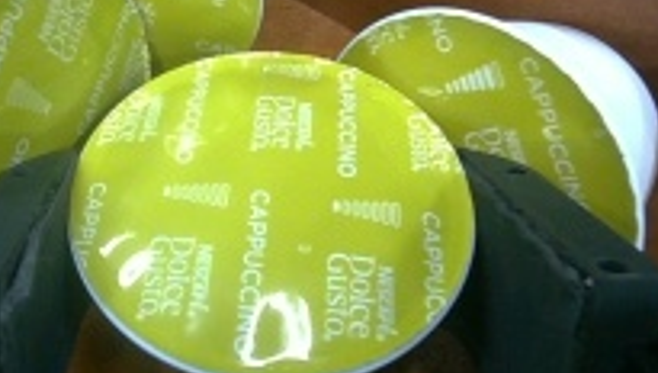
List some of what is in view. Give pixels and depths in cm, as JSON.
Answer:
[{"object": "green-lidded cappuccino capsule", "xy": [271, 213], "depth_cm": 7.9}]

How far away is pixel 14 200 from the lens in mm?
72

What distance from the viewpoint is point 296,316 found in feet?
0.24

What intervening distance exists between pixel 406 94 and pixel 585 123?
0.076 feet

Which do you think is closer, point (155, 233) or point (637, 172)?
point (155, 233)

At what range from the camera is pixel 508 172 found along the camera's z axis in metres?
0.09

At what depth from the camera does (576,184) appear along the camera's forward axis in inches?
3.83

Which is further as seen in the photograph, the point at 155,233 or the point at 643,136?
the point at 643,136

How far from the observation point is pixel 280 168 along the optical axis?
0.08 m

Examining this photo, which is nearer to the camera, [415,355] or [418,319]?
[418,319]

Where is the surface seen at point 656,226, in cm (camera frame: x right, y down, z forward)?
(4.7, 0.6, 11.3)

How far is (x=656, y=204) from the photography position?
0.12 metres

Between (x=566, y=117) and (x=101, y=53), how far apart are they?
61 mm

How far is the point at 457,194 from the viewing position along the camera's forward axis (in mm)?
86

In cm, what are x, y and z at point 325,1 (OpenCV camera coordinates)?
(-0.1, -3.6, 13.6)

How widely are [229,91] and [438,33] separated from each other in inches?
1.25

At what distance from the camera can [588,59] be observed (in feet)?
0.36

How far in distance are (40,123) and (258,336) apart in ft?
0.12
